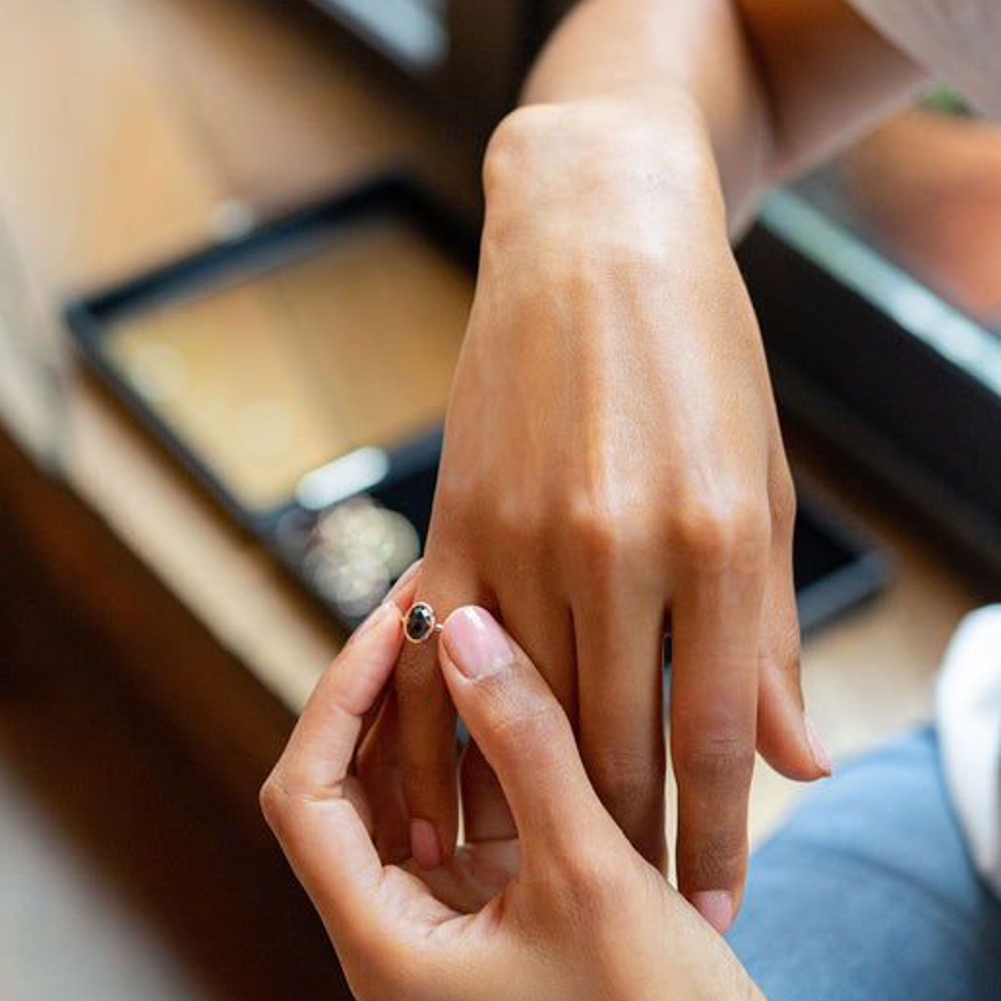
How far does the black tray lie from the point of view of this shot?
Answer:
25.4 in
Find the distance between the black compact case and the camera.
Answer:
27.2 in
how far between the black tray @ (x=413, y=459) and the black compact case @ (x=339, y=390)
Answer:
2.2 in
